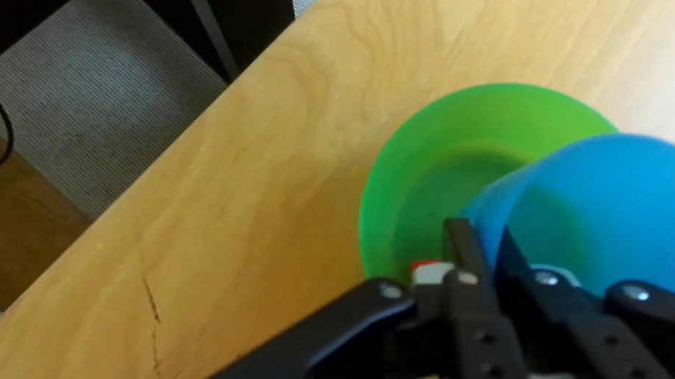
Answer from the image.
Q1. Is the light-blue cup located at (643, 221) in excess of 96 mm from the lens? Reply YES or NO.
A1. YES.

Q2. What's the z-distance of the green bowl located at (412, 146) from the camera in millimeters? Just the number.
A2. 225

Q3. Compute the depth of the surface at (105, 128) in camera coordinates. Measure in millimeters. Just the number.
A3. 1075

Q4. Compute the depth of the surface at (268, 114) in camera coordinates. Measure in millimeters. Just the number.
A4. 263

